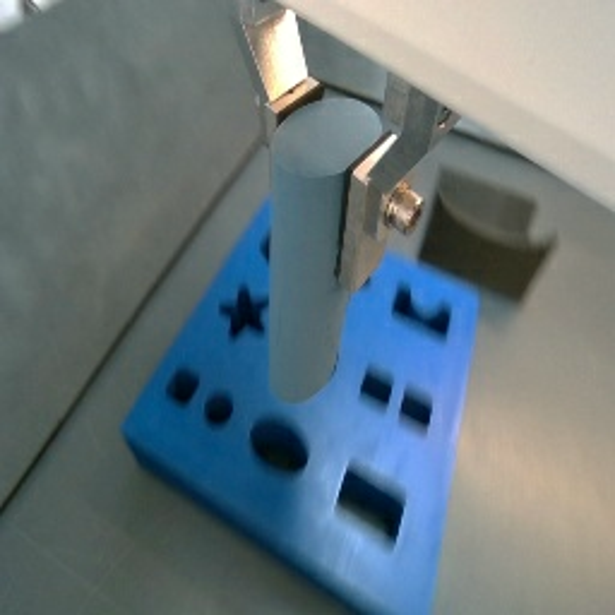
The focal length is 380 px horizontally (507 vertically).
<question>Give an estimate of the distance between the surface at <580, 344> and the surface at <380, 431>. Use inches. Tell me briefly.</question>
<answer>About 10.2 in, straight-line.</answer>
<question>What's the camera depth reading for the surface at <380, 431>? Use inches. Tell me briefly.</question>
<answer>About 11.0 in.</answer>
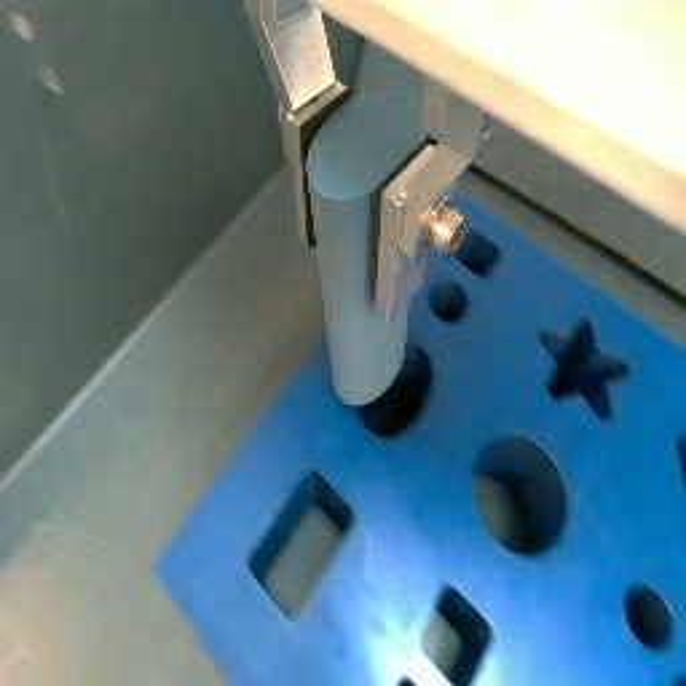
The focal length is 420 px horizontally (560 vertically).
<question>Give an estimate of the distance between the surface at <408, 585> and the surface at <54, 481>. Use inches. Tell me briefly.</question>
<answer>About 8.0 in, straight-line.</answer>
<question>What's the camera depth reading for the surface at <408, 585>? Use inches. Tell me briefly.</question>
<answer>About 6.8 in.</answer>
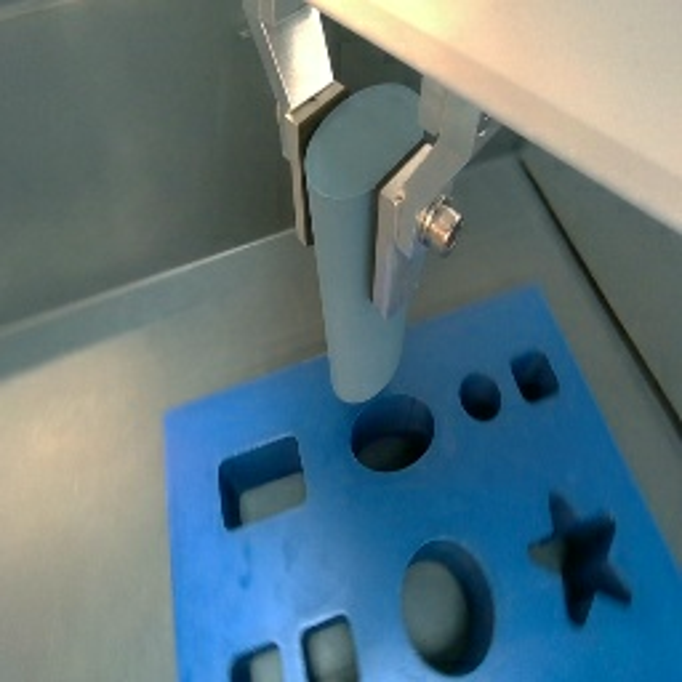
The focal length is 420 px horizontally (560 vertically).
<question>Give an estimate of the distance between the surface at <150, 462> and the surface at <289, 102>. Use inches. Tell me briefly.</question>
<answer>About 8.3 in, straight-line.</answer>
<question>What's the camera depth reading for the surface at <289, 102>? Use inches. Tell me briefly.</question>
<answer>About 4.9 in.</answer>
